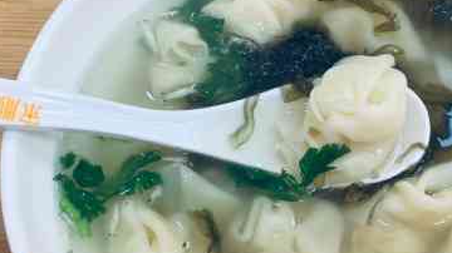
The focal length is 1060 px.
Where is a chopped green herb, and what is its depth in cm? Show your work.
Location: (286, 179)
Edge pixels: (237, 185), (349, 152)
Apparent size = sqrt((349 - 237)**2 + (185 - 152)**2) = 117 px
Actual size ~ 3.7 cm
Distance from the camera = focal length * actual size / apparent size = 1060 * 3.7 / 117 = 33.5 cm
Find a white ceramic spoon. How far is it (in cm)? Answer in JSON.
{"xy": [127, 119], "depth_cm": 32.8}
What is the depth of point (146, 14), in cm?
36.1
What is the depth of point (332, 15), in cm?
37.1
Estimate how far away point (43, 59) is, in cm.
32.5
